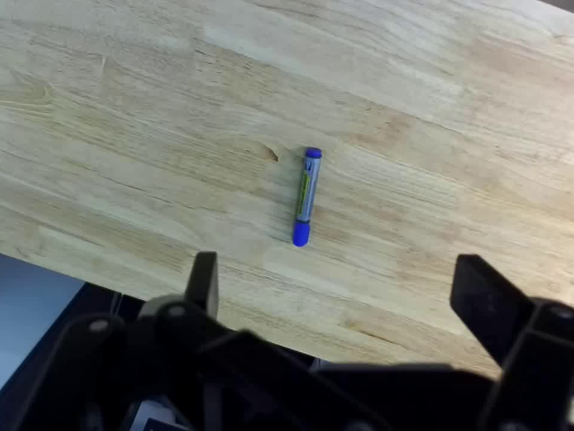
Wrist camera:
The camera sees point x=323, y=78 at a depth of 484 mm.
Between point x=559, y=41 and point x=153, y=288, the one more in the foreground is point x=559, y=41.
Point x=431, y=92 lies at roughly 485 mm from the camera.
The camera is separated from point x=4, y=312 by 1149 mm.
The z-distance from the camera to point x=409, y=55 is 470 mm.
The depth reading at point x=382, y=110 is 496 mm.
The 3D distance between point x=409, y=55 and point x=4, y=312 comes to 1207 mm.
